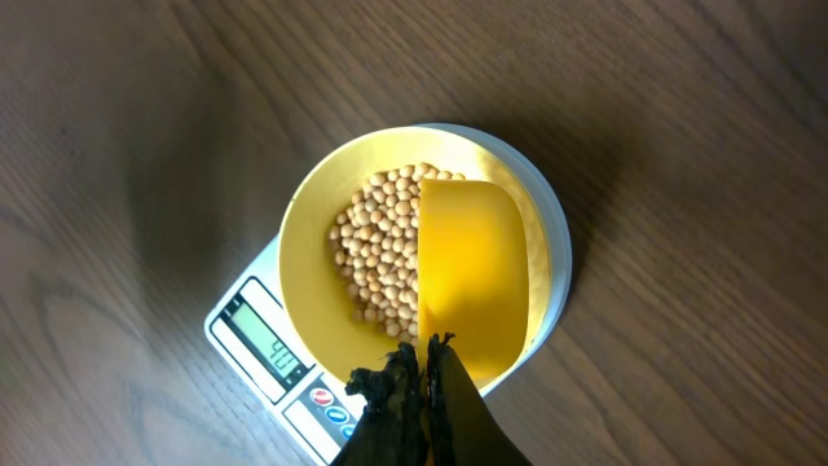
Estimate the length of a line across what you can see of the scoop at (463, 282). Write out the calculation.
Actual size ~ 3.1 cm
Opposite edges: (419, 282), (528, 282)
Size in pixels = 528 - 419 = 109 px
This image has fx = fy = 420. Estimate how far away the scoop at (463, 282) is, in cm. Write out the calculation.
Depth = focal length * actual size / size in pixels = 420 * 3.1 / 109 = 11.9 cm
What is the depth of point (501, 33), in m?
0.244
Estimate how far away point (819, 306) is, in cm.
22.1
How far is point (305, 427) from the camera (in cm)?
26.3
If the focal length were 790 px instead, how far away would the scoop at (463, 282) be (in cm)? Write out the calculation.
Depth = focal length * actual size / size in pixels = 790 * 3.1 / 109 = 22.5 cm
